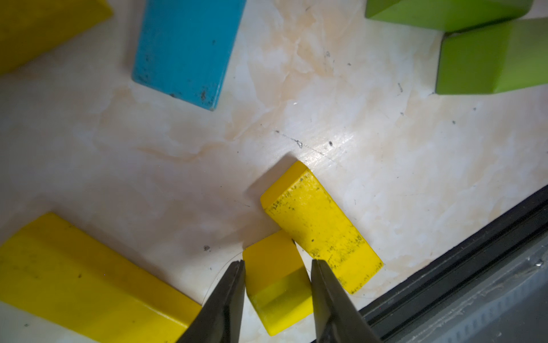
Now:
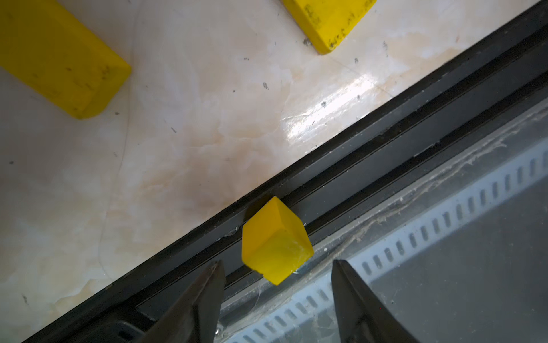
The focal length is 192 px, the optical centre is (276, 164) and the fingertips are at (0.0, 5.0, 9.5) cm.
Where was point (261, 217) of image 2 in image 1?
out of view
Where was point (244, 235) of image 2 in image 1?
out of view
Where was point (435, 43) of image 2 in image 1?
[417, 258]
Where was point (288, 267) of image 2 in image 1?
out of view
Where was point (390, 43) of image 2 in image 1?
[387, 263]
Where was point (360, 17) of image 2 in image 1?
[372, 275]
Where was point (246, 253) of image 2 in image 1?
out of view
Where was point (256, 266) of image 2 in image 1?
out of view
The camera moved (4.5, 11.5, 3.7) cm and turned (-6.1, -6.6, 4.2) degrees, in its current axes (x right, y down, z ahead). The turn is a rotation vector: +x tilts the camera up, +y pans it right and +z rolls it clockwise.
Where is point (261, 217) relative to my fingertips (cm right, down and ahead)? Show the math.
In image 1: out of view, so can't triangulate
Estimated depth: about 11.7 cm
Right of the camera = (x - centre x) * depth / focal length = (261 - 276) * 11.7 / 192 = -0.9 cm
Down from the camera = (y - centre y) * depth / focal length = (217 - 164) * 11.7 / 192 = 3.2 cm
Offset = (right, down, depth) - fingertips = (-0.9, 3.2, 11.7) - (0.0, 5.0, 9.5) = (-0.9, -1.8, 2.2) cm
If I closed now, would that point be between the fingertips? no
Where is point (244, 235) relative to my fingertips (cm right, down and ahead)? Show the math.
In image 1: out of view, so can't triangulate
Estimated depth: about 11.9 cm
Right of the camera: about -2.0 cm
Down from the camera: about 4.1 cm
Offset = (right, down, depth) - fingertips = (-2.0, 4.1, 11.9) - (0.0, 5.0, 9.5) = (-2.0, -0.9, 2.4) cm
If I closed now, would that point be between the fingertips? no
